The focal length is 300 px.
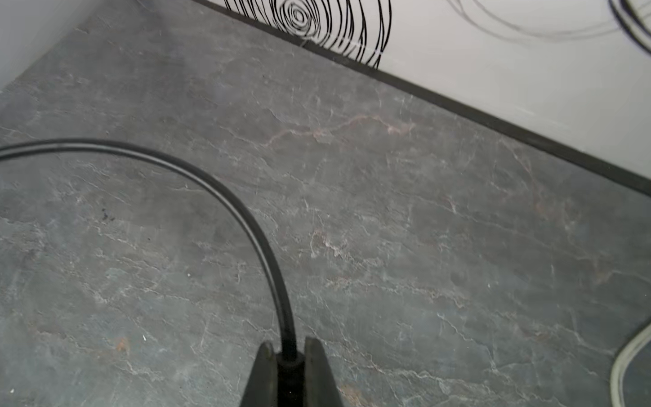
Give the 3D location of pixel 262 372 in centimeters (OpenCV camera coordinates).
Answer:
(-1.7, 4.0, 7.9)

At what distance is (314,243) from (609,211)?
30.7 centimetres

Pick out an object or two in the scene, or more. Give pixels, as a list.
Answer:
- thin black cord (77, 143)

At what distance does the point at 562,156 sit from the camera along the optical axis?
0.384m

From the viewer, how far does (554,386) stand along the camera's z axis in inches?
11.68

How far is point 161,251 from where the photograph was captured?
0.341 meters

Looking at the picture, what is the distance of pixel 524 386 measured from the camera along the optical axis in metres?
0.296

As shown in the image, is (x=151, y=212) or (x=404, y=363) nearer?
(x=404, y=363)

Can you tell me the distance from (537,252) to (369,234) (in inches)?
6.53

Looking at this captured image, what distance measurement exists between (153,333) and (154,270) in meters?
0.063

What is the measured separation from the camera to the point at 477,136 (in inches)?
15.35

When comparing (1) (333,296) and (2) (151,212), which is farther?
(2) (151,212)

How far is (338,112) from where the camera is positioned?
0.408m

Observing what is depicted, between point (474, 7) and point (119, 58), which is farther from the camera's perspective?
point (119, 58)

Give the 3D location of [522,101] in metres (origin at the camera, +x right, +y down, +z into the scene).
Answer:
(0.233, -0.116, 0.390)

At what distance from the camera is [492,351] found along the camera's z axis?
1.003 ft

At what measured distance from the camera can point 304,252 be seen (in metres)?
0.340

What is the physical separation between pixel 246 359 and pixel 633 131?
0.457m
